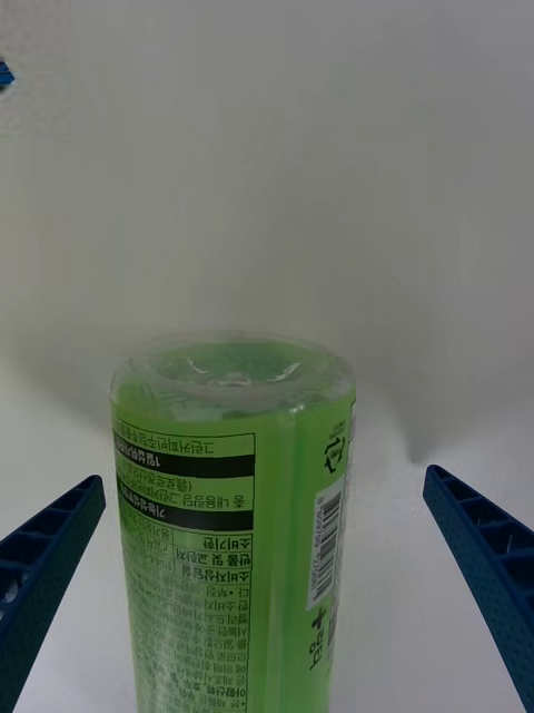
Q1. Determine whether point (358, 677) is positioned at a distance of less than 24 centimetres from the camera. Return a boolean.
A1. true

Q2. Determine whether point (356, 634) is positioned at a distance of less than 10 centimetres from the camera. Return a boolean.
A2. false

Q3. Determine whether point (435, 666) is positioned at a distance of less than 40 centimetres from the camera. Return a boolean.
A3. true

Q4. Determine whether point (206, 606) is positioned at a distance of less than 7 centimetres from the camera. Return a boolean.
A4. false

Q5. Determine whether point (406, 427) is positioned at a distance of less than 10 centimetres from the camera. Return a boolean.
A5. false

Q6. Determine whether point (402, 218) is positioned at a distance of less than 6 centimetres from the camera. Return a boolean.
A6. false

